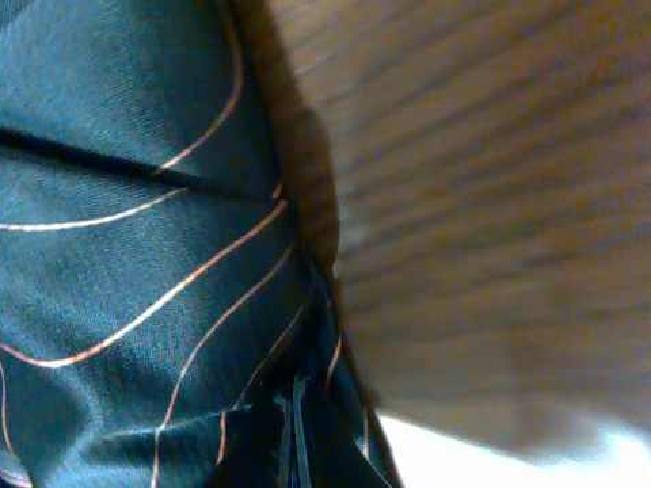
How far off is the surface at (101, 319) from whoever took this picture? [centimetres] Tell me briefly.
From where the picture was taken, the surface at (101, 319) is about 10.5 cm away.
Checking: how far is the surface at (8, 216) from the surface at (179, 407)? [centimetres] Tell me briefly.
Between the surface at (8, 216) and the surface at (179, 407), the distance is 6.8 cm.
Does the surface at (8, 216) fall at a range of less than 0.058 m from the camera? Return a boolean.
false
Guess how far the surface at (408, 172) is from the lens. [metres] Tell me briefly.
The range from the camera to the surface at (408, 172) is 0.074 m.
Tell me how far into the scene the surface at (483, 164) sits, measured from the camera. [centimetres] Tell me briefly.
The depth of the surface at (483, 164) is 6.9 cm.
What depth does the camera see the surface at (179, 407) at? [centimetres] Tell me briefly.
From the viewpoint of this photo, the surface at (179, 407) is 10.3 cm away.
